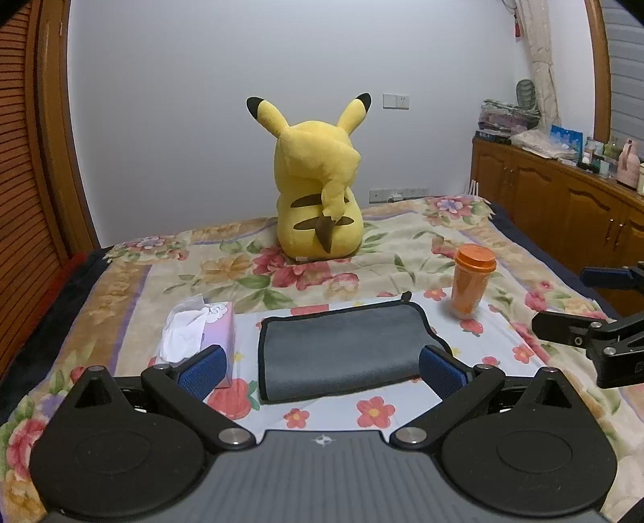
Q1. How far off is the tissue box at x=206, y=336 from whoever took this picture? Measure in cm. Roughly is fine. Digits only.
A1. 43

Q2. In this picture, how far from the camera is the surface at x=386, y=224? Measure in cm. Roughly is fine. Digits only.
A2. 97

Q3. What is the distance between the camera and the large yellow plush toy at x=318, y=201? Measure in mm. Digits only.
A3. 729

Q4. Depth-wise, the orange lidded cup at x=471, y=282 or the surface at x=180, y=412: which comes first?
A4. surface at x=180, y=412

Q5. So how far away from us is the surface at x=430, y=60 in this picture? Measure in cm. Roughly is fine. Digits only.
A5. 139

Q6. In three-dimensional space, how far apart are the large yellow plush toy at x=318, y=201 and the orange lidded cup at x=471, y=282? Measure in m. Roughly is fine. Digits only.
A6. 0.41

